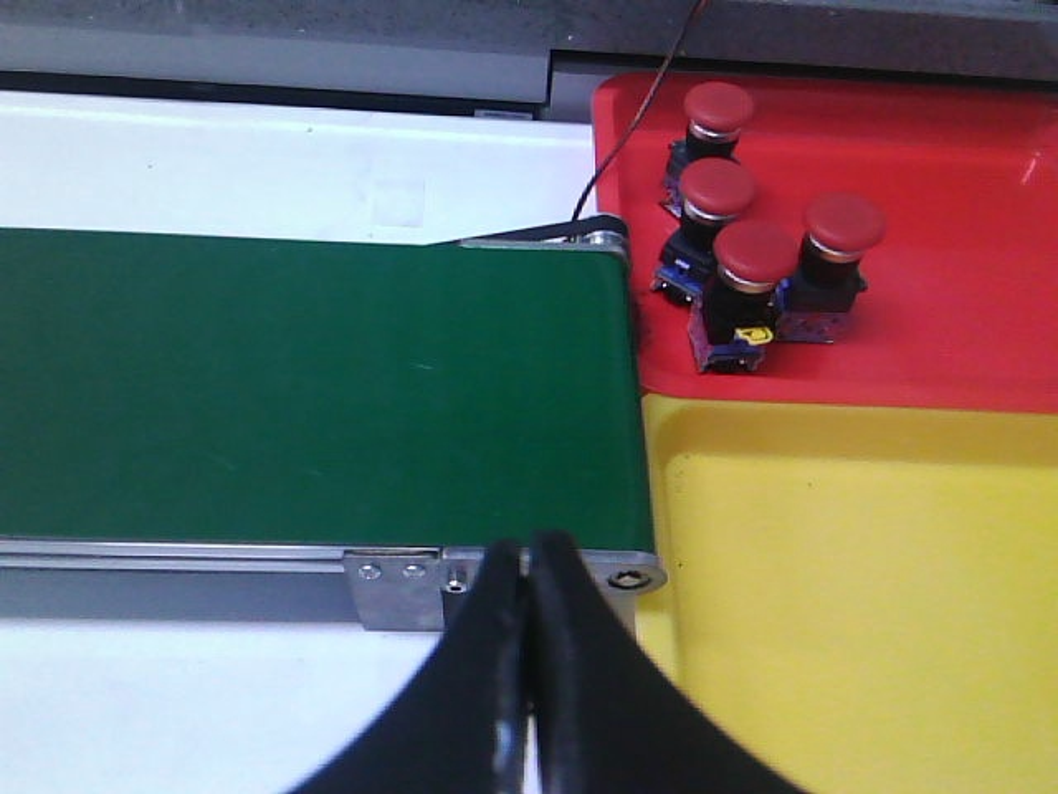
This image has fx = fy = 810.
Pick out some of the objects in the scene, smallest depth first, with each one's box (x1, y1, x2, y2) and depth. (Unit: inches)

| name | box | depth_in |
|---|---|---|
| green board | [0, 230, 653, 551] | 12.5 |
| yellow tray | [640, 395, 1058, 794] | 13.9 |
| small bottle with red cap | [689, 220, 798, 372] | 15.4 |
| small bottle with red cap | [651, 159, 755, 304] | 15.5 |
| small bottle with red cap | [777, 192, 886, 344] | 16.2 |
| small bottle with red cap | [665, 81, 754, 213] | 17.0 |
| red tray | [593, 74, 1058, 412] | 18.3 |

